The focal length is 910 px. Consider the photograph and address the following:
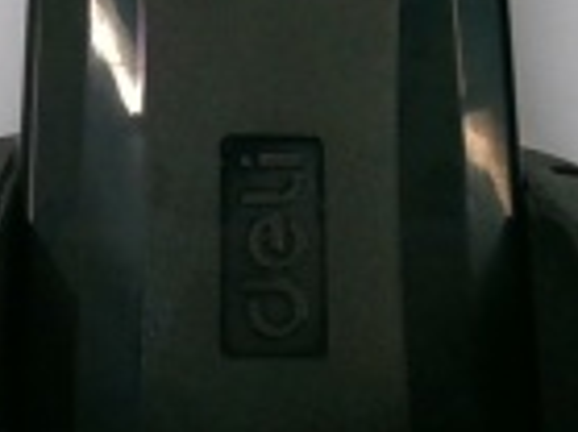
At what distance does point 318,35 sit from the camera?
0.082 metres

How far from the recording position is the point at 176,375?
0.076 m

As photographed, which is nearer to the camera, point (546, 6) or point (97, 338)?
point (97, 338)

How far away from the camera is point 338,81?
3.22 inches

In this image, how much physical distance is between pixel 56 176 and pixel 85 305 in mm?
12

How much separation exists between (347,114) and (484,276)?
1.8 centimetres

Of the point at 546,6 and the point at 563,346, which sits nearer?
the point at 563,346

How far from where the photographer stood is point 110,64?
0.079m

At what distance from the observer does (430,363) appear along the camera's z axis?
7.9 centimetres

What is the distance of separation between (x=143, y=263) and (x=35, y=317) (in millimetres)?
10

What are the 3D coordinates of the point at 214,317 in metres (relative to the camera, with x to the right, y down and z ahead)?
(-0.007, 0.008, 0.077)

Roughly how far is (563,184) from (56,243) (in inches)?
1.82

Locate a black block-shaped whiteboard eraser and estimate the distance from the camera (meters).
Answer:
(259,14), 0.082 meters

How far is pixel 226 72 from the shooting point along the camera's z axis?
8.1cm

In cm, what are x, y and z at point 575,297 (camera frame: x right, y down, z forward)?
(2.2, 0.6, 7.6)

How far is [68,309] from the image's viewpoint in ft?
0.249

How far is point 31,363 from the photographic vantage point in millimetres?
76

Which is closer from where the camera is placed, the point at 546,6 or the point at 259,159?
the point at 259,159
